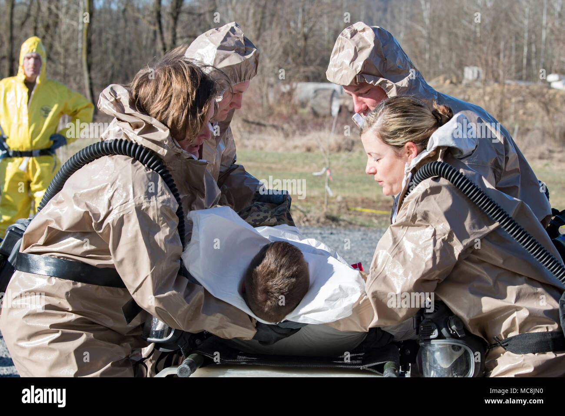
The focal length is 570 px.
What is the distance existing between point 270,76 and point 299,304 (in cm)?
2008

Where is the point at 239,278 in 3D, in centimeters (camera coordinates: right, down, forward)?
(-18, 30, 246)

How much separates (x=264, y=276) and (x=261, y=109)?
61.5ft

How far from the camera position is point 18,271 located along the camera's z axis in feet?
7.75

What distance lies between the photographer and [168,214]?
2.18 metres

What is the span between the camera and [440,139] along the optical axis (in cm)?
228

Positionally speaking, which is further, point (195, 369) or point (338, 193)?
point (338, 193)

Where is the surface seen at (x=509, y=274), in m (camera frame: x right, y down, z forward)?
(0.87, 0.26, 2.20)

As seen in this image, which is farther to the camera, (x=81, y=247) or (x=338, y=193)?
(x=338, y=193)

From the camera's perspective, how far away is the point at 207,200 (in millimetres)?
2732

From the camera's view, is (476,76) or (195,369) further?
(476,76)

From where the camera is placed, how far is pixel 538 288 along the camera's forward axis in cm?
219

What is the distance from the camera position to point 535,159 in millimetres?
14195

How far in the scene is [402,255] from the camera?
2180mm

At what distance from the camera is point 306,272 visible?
2.42 metres

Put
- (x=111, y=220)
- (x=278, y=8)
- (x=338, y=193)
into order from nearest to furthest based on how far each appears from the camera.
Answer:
1. (x=111, y=220)
2. (x=338, y=193)
3. (x=278, y=8)

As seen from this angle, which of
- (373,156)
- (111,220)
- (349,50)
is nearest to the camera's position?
(111,220)

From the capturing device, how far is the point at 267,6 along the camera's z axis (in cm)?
2588

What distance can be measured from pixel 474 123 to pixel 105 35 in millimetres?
33931

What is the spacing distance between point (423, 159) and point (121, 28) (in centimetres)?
3761

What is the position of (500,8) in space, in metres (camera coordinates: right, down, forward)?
(13.19, -12.11, 34.53)

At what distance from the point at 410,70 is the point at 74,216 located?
7.40ft

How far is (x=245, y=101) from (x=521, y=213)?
62.9ft
